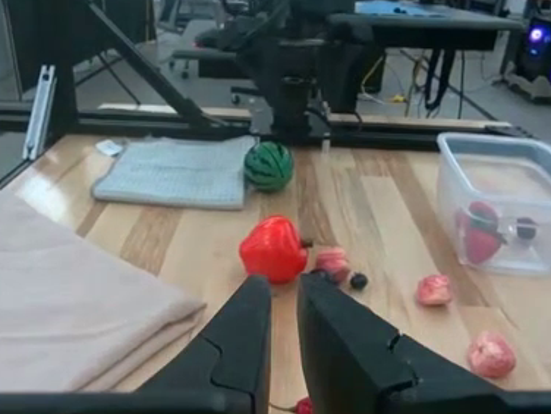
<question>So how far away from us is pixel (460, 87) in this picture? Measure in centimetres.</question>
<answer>Estimated at 450.9 cm.</answer>
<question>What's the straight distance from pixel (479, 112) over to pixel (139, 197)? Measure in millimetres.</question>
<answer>Looks like 3829 mm.</answer>
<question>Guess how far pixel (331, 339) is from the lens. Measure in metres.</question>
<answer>That's 0.081 m.</answer>
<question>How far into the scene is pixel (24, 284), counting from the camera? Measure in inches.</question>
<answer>Roughly 15.3 in.</answer>
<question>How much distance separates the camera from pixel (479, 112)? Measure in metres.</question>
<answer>3.861 m or so.</answer>
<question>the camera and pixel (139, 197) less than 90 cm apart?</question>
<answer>yes</answer>
